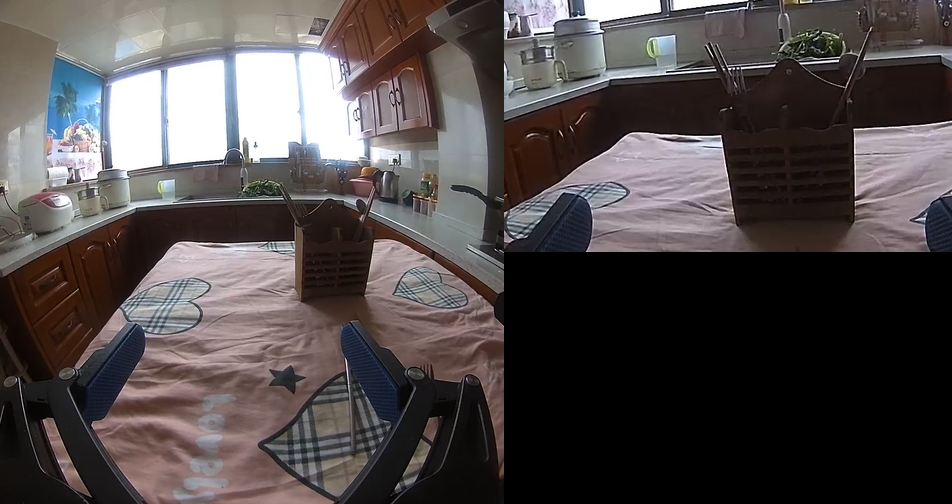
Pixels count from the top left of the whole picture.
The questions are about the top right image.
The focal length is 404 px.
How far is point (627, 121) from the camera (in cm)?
177.3
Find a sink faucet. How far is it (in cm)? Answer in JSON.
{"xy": [783, 21], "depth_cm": 196.7}
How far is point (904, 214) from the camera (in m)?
0.423
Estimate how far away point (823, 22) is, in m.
2.032
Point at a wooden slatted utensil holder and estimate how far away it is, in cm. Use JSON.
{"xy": [791, 171], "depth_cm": 43.8}
